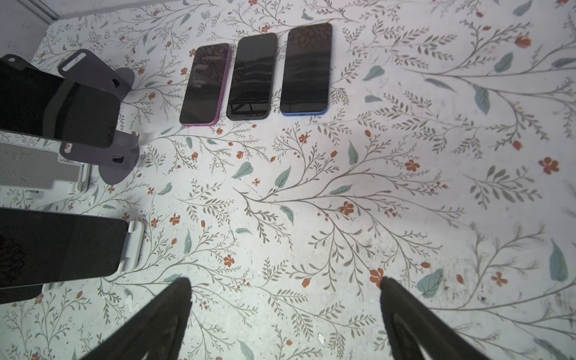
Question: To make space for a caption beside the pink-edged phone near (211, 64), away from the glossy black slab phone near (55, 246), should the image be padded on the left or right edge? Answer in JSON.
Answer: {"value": "right"}

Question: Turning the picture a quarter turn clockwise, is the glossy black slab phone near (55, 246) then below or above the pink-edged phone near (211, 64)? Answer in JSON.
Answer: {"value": "above"}

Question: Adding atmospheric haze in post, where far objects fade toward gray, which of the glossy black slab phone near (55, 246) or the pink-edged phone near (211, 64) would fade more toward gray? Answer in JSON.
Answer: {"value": "the pink-edged phone"}

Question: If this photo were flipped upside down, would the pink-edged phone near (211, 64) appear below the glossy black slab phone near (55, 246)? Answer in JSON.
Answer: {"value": "yes"}

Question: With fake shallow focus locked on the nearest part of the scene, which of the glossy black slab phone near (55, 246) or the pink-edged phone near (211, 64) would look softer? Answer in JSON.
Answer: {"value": "the pink-edged phone"}

